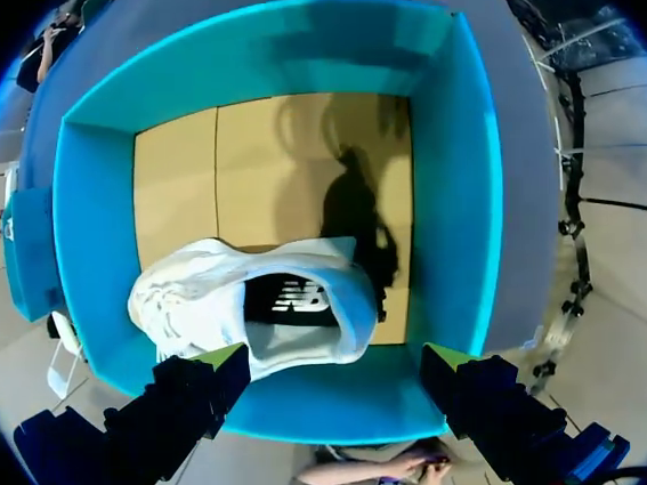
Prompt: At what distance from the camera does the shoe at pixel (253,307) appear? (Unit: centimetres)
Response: I'd say 22.0 cm.

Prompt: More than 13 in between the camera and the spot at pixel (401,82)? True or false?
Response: False.

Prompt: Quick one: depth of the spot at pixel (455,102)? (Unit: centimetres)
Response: Somewhere near 12.0 cm.

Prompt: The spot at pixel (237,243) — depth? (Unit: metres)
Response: That's 0.252 m.

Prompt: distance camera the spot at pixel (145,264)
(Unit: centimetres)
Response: Close to 26.7 cm.

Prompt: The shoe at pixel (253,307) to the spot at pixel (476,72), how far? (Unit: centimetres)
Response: It's about 25.4 cm.

